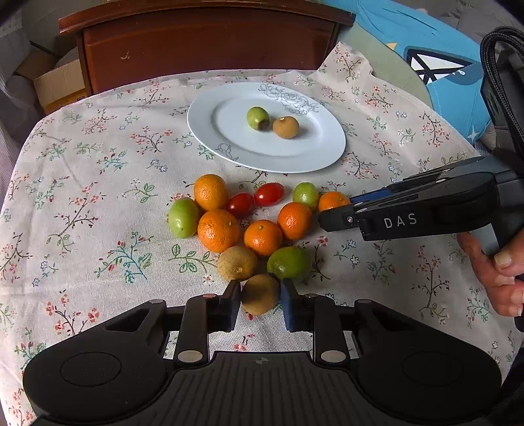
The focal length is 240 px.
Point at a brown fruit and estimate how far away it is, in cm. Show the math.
Location: (260, 294)
Edges: (259, 315), (261, 273)
Span in pixels = sqrt((261 - 259)^2 + (315 - 273)^2) = 42 px
True span: about 2.8 cm
Depth = focal length * true span / span in pixels = 240 * 2.8 / 42 = 16.0 cm
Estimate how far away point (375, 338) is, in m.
0.066
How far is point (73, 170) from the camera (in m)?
0.218
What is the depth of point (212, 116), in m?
0.285
